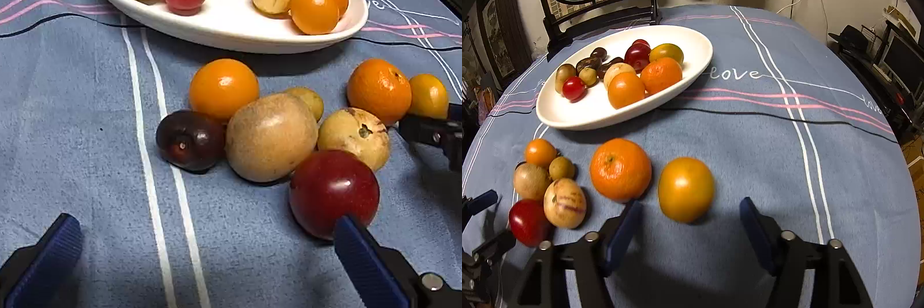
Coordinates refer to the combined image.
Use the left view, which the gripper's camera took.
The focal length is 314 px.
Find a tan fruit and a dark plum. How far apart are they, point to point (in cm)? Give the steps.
Tan fruit: at (269, 137), depth ≈ 12.8 cm
Dark plum: at (191, 139), depth ≈ 13.7 cm
Difference across the image ≈ 3.3 cm
Depth difference = 13.7 − 12.8 = 0.9 cm
Distance = √(difference across the image² + depth difference²) = √(3.3² + 0.9²) = 3.4 cm
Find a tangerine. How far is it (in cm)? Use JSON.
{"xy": [379, 91], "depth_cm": 17.0}
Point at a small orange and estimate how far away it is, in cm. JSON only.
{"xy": [223, 88], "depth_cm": 15.0}
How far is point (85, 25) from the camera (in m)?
0.19
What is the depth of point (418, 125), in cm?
16.7
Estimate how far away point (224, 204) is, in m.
0.14
